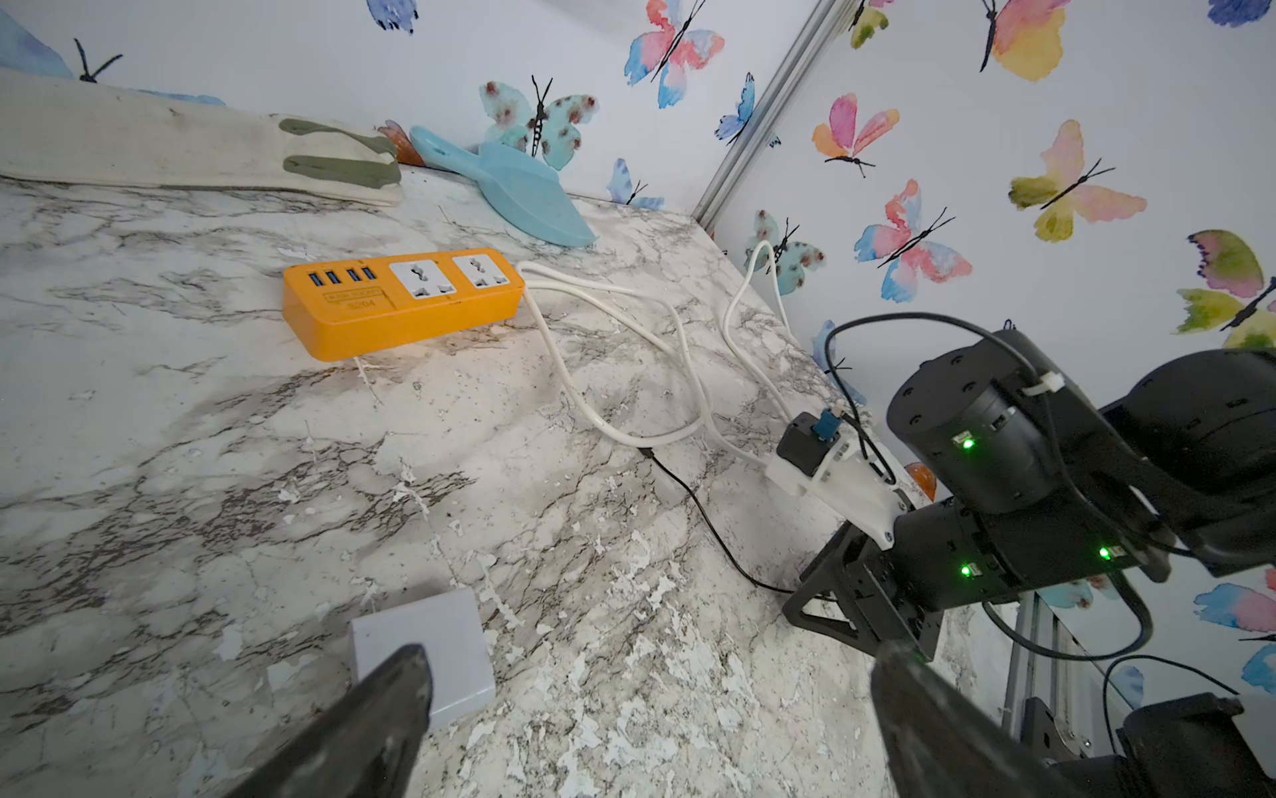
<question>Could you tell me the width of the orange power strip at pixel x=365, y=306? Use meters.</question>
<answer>About 0.060 m.</answer>
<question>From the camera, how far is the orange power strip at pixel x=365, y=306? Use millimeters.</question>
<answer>About 283 mm.</answer>
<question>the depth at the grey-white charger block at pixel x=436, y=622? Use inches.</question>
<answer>About 8.0 in.</answer>
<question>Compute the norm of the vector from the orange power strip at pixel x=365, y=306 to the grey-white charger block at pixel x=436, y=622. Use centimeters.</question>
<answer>About 19.0 cm.</answer>
